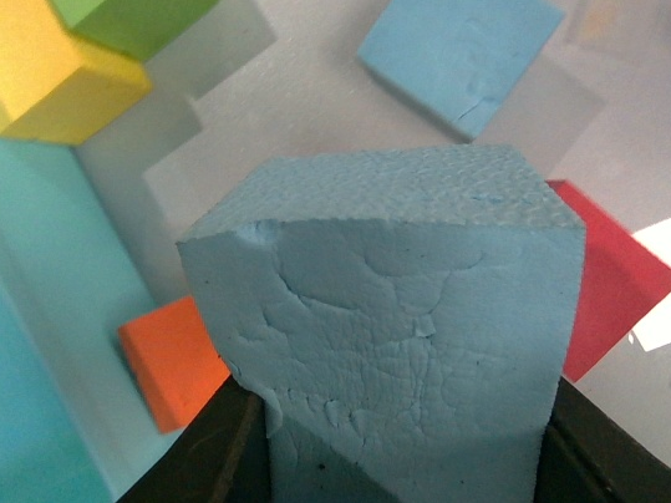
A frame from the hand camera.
the point at (244, 346) or the point at (194, 191) in front	The point at (244, 346).
the point at (44, 132) distance from lens	26.8 centimetres.
the point at (367, 389) distance from viewpoint	7.8 centimetres.
the point at (163, 385) distance from viewpoint	23.5 centimetres.
the point at (138, 372) range from camera	23.8 centimetres.
dist the point at (367, 389) to the point at (138, 372)	19.3 centimetres.
the point at (568, 159) camera range	24.9 centimetres.
